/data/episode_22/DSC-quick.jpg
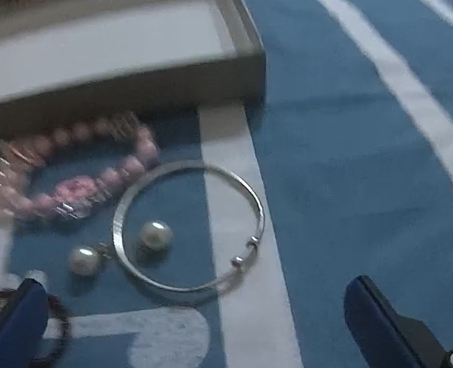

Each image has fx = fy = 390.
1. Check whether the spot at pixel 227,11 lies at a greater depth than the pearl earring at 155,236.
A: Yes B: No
A
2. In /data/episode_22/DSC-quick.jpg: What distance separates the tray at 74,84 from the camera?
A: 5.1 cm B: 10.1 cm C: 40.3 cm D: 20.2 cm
D
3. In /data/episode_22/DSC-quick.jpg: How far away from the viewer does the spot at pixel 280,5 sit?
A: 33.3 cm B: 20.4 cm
A
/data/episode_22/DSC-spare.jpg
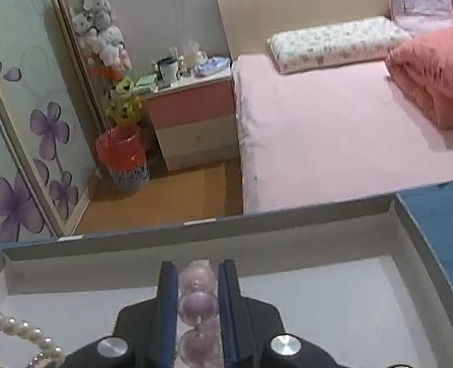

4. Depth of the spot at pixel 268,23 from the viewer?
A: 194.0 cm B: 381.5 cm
A
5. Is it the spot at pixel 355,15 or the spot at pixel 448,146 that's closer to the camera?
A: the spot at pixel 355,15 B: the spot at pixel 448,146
B
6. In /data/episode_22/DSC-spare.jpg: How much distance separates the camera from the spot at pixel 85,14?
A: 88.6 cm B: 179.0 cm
B
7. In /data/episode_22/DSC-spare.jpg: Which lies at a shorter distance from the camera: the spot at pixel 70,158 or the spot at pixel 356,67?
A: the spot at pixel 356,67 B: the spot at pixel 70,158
A
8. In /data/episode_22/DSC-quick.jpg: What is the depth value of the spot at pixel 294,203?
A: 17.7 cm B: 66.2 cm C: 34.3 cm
A
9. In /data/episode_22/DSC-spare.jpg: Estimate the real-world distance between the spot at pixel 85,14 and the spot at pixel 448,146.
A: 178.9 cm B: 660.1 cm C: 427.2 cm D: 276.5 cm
A
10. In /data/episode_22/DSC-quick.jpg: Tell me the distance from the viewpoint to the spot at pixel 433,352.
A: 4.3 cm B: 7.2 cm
B
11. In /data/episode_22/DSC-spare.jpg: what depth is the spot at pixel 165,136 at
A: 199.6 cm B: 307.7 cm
A
